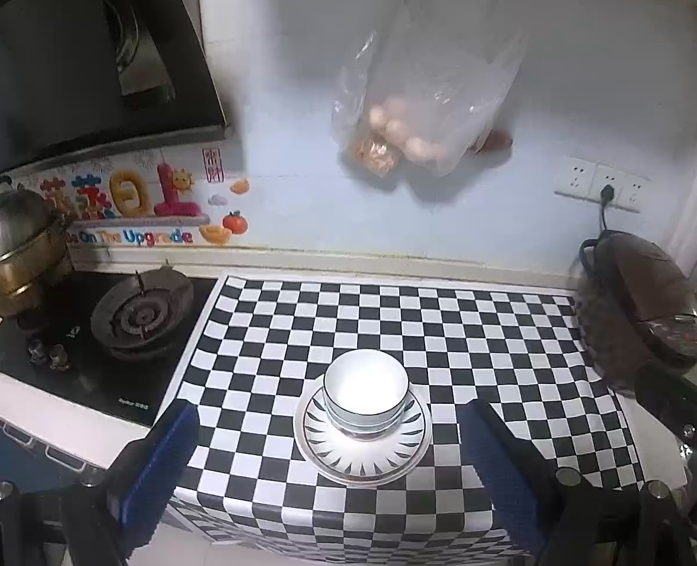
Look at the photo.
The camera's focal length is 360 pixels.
<question>Tell me the distance from the viewpoint to the point at [246, 165]. Use m.</question>
<answer>Its depth is about 0.706 metres.</answer>
<question>From the camera, how far is the point at [433, 74]? Use m.</question>
<answer>About 0.501 metres.</answer>
<question>Compare the point at [455, 401] with the point at [422, 309]: which one is closer to the camera?</question>
<answer>It looks like the point at [455, 401] is nearer.</answer>
